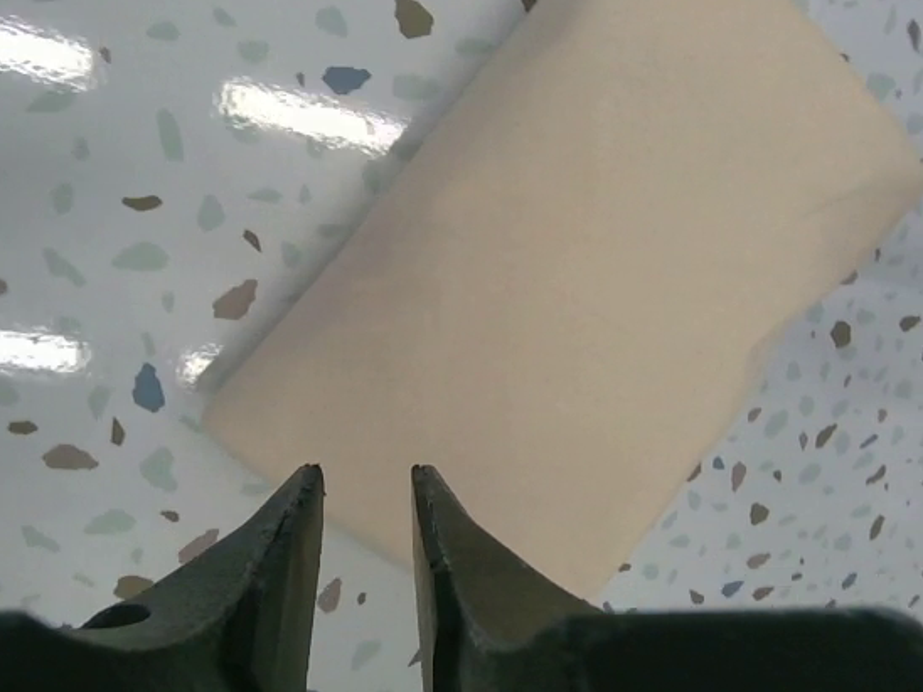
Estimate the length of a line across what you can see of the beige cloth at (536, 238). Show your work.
Actual size ~ 19.1 cm
Edge pixels: (423, 148), (740, 402)
Size in the image = sqrt((740 - 423)**2 + (402 - 148)**2) = 406 px
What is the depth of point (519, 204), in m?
0.275
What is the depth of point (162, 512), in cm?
29.7
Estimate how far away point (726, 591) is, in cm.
44.8
